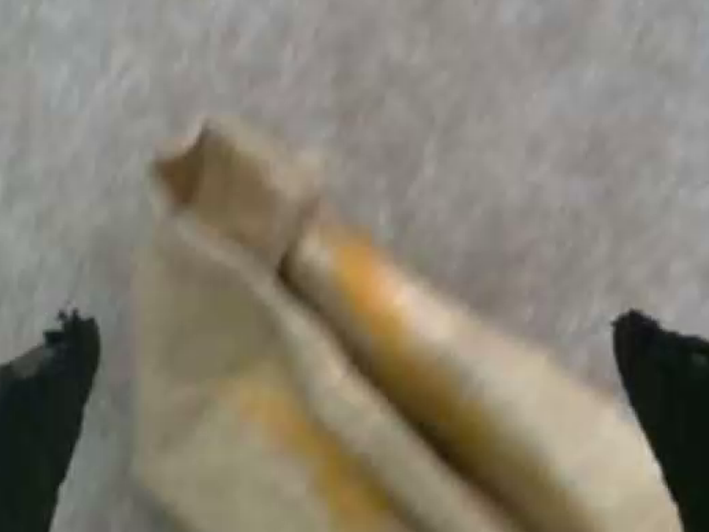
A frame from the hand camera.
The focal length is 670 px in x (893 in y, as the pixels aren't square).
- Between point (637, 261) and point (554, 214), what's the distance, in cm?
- 3.2 cm
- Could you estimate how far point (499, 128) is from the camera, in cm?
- 24.2 cm
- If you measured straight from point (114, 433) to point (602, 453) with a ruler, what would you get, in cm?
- 11.9 cm
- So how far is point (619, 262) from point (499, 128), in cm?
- 5.4 cm
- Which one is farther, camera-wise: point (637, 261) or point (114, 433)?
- Point (637, 261)
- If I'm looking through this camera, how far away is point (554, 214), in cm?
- 23.6 cm
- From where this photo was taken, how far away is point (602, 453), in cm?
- 15.1 cm
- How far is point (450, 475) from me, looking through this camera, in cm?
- 15.1 cm
